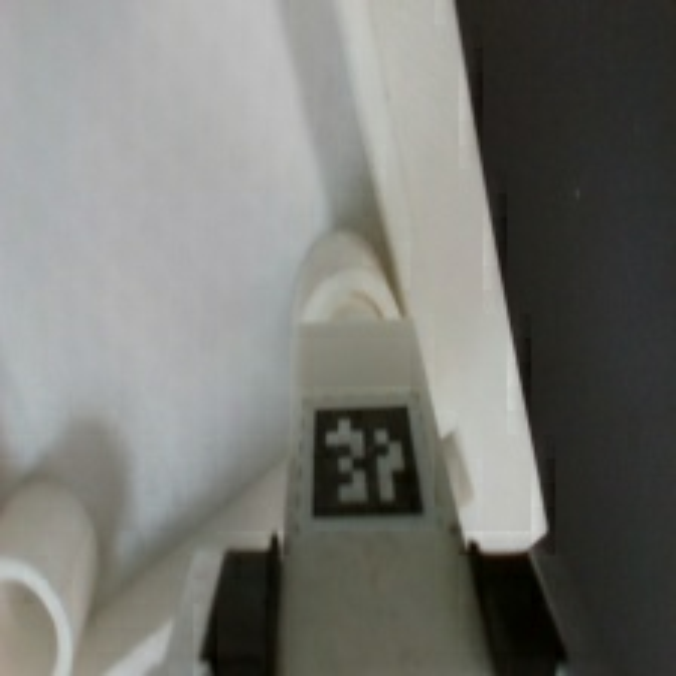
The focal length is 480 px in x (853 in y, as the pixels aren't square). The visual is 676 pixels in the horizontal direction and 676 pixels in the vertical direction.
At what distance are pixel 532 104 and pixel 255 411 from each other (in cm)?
11.1

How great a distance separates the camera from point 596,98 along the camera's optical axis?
0.527 ft

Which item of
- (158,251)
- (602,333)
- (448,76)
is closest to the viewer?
(448,76)

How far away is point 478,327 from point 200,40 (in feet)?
0.32

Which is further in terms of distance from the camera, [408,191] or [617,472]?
[617,472]

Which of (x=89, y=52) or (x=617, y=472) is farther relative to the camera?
(x=617, y=472)

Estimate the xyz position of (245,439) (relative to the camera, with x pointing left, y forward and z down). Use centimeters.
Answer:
(3.4, 16.8, 2.1)

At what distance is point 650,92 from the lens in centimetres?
16.2

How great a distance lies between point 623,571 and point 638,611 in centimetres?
1.5

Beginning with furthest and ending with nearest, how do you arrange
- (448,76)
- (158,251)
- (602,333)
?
(602,333) → (158,251) → (448,76)

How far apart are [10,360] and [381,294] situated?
12.1 cm

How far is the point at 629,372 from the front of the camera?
0.18 m

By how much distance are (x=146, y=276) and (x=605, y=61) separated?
0.16 metres

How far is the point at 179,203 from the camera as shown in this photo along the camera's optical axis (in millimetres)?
152

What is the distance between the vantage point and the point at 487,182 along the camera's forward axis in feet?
0.53

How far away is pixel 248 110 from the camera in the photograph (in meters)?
0.15

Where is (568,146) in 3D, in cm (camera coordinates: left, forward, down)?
(-7.7, 16.3, -3.6)

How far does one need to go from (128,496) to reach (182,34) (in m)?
0.09

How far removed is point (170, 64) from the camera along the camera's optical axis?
144 millimetres

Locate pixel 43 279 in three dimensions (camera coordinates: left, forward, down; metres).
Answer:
(0.095, 0.152, -0.010)

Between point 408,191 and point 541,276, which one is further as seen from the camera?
point 541,276

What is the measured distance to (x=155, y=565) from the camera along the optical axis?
6.84 inches

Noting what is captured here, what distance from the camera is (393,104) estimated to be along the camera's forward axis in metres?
0.13
